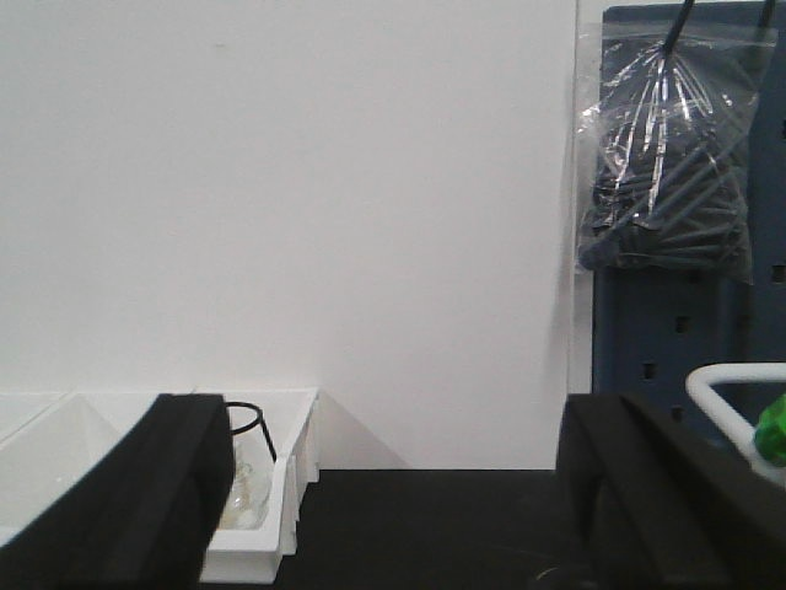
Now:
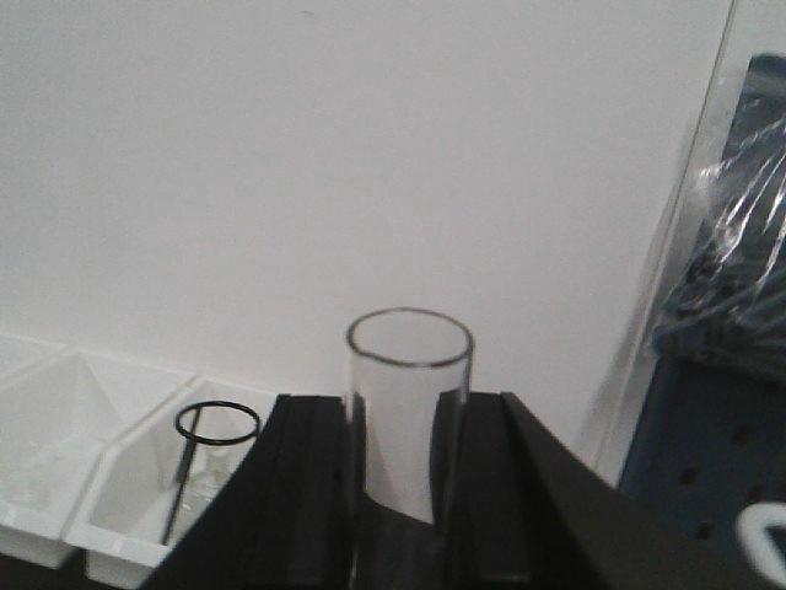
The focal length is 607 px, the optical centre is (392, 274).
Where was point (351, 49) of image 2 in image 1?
[270, 70]
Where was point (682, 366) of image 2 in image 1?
[611, 279]
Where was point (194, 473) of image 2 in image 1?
hidden
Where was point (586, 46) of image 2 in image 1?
[468, 27]
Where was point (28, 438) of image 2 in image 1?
[53, 477]
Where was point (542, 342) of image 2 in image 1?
[492, 288]
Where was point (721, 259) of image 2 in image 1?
[616, 179]
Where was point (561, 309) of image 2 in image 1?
[501, 255]
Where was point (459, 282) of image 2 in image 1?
[409, 252]
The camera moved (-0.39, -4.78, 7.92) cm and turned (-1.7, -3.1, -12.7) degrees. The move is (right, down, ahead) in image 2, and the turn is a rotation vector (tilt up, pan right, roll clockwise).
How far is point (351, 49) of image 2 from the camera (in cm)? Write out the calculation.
Same point in image 1: (270, 70)
Lens distortion: small
With the camera's turn undone = (270, 70) rotated by (1.7, 3.1, 12.7) degrees = (352, 33)
Shift in y = 33 - 49 = -16 px
Pixels from centre = 33 - 274 = -241 px
Depth = (focal length * move down - pixels from centre * move ahead) / shift = (607 * (-4.78) - (-241) * 7.92) / (-16) = (-2901.46 - (-1908.72)) / (-16) = -992.74 / (-16) = 62.0 cm
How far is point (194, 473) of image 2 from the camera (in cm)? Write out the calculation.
Same point in image 1: hidden, so can't triangulate
Depth ≈ 58.7 cm
